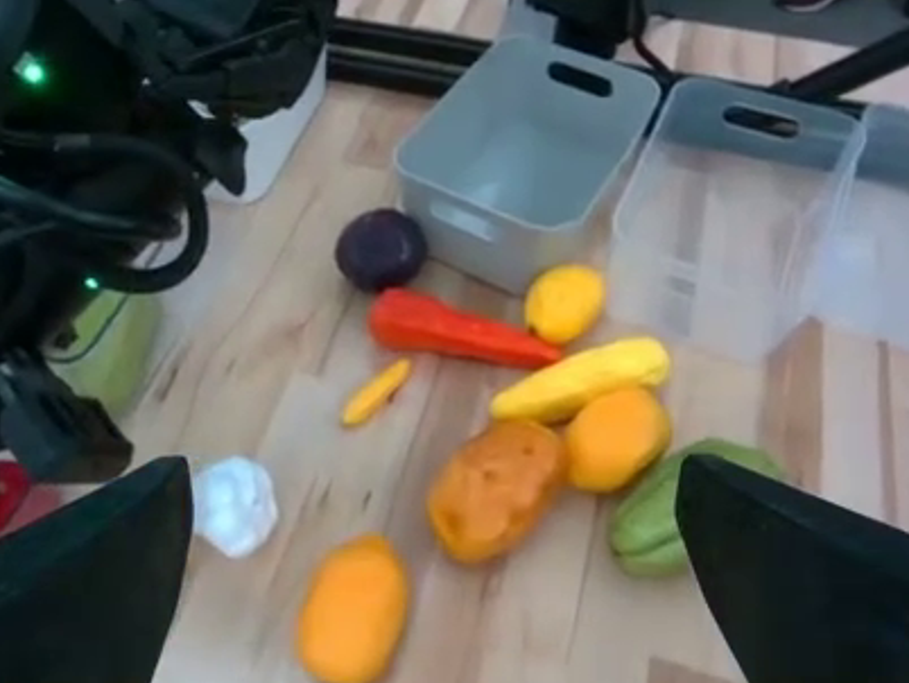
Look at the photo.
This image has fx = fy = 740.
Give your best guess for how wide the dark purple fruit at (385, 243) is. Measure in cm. 6.5
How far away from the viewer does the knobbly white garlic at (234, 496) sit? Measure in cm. 41.8
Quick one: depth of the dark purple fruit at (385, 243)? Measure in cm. 52.0
